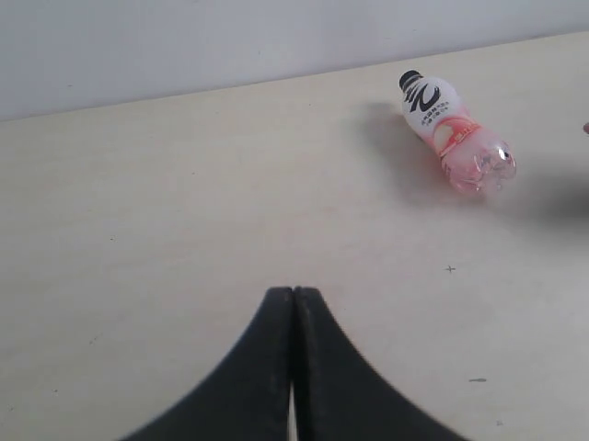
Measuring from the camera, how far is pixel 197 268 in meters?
0.43

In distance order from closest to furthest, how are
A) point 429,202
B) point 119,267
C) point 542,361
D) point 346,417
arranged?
point 346,417
point 542,361
point 119,267
point 429,202

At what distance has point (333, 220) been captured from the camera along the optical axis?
473 mm

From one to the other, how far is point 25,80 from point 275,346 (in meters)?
0.61

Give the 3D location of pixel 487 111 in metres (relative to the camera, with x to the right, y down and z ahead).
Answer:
(0.264, -0.120, 0.619)

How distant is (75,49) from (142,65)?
0.263ft

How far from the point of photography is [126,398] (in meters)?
0.34

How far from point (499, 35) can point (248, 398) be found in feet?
2.72

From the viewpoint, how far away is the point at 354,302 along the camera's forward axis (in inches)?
15.85

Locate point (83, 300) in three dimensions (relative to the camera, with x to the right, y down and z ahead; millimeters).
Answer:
(-184, 89, 402)

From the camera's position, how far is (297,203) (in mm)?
490

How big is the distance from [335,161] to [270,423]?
490 mm

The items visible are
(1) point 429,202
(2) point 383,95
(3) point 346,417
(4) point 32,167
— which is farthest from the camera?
(2) point 383,95

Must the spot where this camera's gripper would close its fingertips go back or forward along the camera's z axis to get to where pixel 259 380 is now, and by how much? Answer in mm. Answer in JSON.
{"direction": "back", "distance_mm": 45}

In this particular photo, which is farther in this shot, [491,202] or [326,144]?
[326,144]

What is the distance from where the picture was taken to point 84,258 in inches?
17.15

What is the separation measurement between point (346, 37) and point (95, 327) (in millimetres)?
512

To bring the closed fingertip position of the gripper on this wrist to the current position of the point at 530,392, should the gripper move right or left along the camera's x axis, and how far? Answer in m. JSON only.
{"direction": "right", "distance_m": 0.179}

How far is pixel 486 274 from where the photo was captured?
426mm

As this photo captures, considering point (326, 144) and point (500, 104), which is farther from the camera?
point (500, 104)

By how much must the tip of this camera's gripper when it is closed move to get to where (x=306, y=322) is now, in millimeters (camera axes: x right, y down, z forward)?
(1, -6, -24)

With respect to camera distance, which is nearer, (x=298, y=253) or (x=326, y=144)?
(x=298, y=253)

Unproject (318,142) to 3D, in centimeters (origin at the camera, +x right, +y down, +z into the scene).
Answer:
(3.3, -7.2, 56.7)

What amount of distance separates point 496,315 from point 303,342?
1.177 feet

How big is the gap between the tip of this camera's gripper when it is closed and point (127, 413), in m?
0.28

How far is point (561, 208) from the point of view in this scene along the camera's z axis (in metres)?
0.49

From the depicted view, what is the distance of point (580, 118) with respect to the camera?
0.61 m
